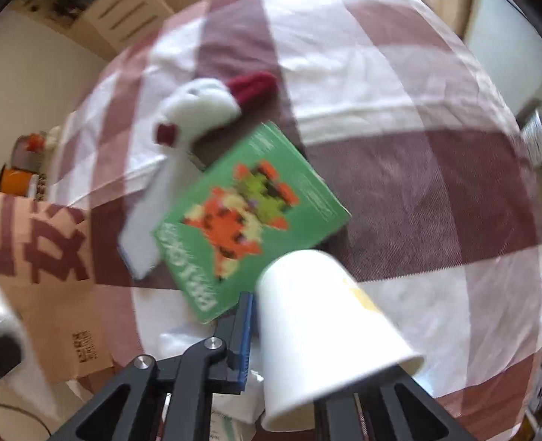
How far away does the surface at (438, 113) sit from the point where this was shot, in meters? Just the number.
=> 0.137
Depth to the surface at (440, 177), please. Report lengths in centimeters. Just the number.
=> 13.3
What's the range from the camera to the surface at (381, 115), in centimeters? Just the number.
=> 15.3
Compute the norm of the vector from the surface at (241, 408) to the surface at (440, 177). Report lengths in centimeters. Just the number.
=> 20.1
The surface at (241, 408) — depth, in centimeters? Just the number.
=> 9.5
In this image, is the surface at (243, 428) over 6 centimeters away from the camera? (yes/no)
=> Yes.
